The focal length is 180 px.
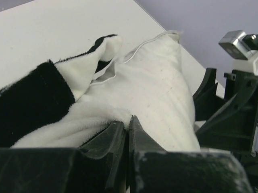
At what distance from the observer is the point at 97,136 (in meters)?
0.095

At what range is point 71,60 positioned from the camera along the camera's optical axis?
179 millimetres

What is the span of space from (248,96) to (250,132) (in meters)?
0.051

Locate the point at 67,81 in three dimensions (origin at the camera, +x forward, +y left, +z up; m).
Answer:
(0.178, 0.061, 0.015)

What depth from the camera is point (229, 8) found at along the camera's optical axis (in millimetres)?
529

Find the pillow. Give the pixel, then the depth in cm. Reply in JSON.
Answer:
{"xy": [154, 88], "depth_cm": 22.3}

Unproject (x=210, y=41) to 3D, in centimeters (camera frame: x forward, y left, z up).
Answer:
(62.3, -29.5, 19.8)

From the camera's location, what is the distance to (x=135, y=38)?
1.825ft

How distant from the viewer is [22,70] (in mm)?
377

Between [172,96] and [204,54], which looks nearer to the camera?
[172,96]

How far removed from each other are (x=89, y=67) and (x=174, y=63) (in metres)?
0.135

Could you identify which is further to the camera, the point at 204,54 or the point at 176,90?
the point at 204,54

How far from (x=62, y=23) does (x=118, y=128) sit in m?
0.455

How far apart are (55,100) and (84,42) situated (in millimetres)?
336

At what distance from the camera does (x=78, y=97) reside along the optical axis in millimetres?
188

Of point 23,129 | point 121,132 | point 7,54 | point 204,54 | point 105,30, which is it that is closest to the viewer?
point 121,132

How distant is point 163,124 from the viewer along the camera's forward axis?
0.633 ft

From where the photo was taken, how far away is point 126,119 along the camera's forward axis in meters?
0.136
